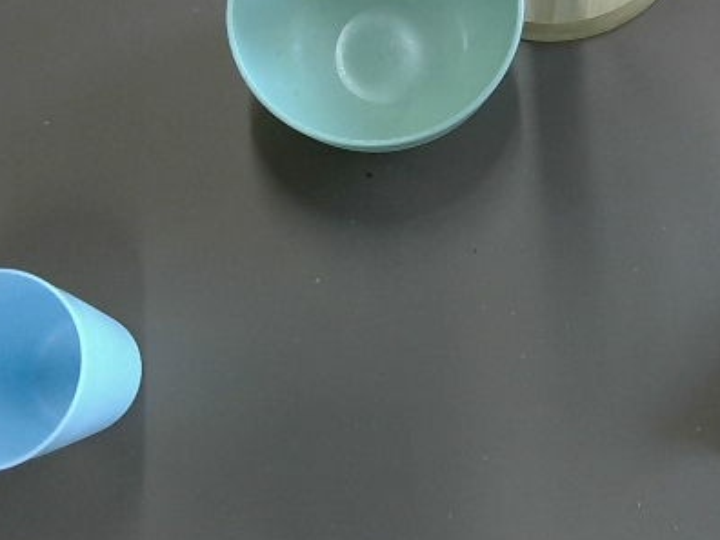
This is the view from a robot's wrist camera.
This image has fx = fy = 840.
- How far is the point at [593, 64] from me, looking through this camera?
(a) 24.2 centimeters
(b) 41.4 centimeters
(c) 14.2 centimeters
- (b)
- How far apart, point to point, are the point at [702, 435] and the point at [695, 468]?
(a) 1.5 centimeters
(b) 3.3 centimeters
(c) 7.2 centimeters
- (a)
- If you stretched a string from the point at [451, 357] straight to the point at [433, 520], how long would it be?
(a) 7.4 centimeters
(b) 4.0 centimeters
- (a)
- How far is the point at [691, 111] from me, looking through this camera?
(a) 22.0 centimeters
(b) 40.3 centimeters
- (b)
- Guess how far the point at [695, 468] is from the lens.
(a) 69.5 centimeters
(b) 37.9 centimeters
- (b)
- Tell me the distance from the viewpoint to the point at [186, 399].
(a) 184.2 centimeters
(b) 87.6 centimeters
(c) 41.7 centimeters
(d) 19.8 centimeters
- (c)
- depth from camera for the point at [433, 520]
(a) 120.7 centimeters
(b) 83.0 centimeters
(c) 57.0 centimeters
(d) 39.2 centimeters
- (d)
